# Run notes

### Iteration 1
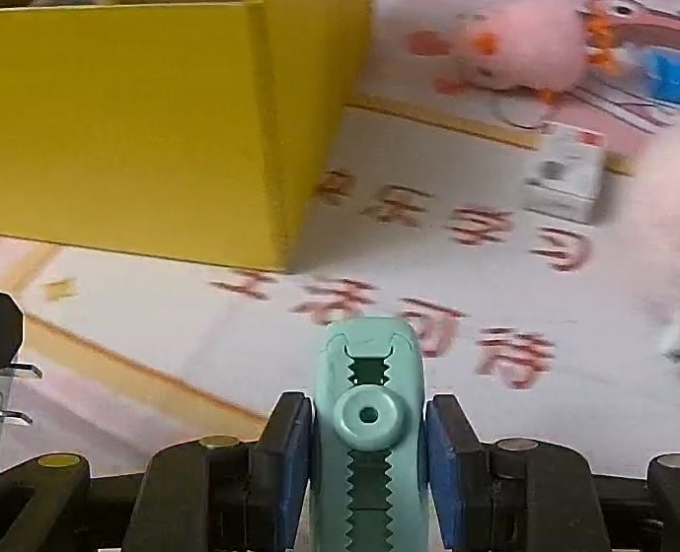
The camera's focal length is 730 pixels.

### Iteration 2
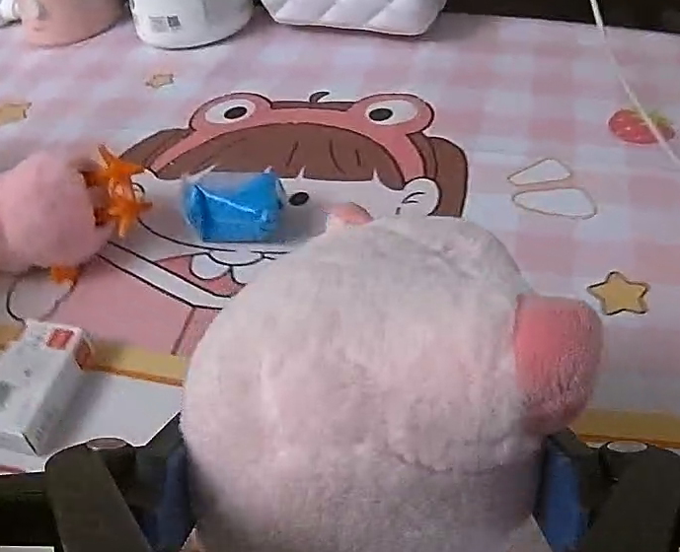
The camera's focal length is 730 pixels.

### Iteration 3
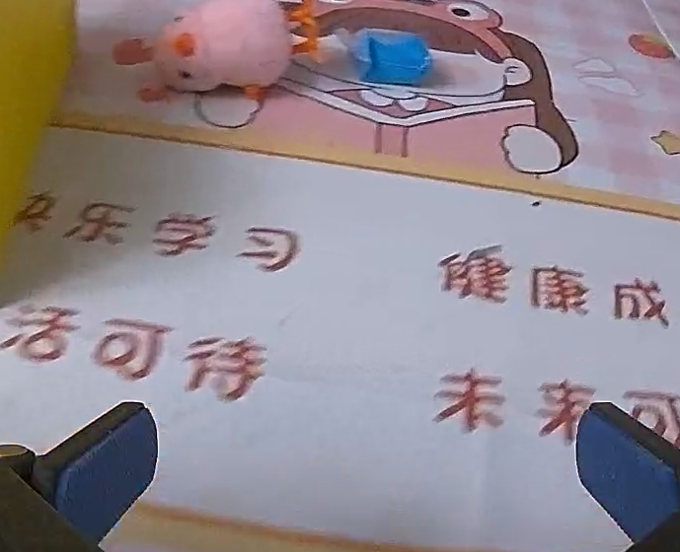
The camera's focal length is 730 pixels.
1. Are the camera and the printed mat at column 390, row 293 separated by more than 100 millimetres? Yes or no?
yes
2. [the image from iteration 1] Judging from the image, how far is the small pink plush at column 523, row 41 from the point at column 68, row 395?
about 279 millimetres
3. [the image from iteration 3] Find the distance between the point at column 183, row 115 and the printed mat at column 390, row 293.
about 154 millimetres
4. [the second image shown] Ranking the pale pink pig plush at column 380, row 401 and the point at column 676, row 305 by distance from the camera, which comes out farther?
the point at column 676, row 305
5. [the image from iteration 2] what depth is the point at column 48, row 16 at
about 529 millimetres
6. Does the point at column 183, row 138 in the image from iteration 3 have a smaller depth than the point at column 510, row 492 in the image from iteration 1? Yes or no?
no
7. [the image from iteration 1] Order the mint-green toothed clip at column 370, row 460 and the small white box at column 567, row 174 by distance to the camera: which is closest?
the mint-green toothed clip
